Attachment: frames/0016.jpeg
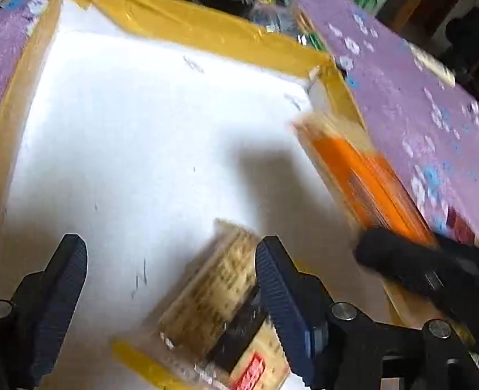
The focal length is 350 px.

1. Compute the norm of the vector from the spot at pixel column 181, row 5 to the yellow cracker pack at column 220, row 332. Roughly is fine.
9 inches
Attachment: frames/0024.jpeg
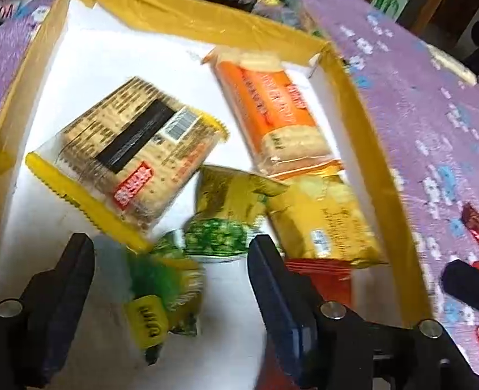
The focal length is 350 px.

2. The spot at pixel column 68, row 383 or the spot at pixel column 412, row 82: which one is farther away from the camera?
The spot at pixel column 412, row 82
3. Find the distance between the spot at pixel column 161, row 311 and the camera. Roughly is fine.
5 inches
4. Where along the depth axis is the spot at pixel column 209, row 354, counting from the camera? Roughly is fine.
6 inches
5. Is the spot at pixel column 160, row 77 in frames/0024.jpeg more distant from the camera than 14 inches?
No
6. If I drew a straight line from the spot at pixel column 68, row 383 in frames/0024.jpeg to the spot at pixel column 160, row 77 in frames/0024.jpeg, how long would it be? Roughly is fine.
8 inches
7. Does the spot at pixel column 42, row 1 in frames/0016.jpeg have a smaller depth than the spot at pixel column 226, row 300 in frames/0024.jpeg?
No
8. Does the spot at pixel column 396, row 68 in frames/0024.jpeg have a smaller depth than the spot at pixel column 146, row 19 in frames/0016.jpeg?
No
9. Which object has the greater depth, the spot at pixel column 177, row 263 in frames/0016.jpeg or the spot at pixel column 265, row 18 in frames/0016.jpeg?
The spot at pixel column 265, row 18 in frames/0016.jpeg
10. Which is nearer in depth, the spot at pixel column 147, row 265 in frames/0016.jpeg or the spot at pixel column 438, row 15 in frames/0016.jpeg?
The spot at pixel column 147, row 265 in frames/0016.jpeg
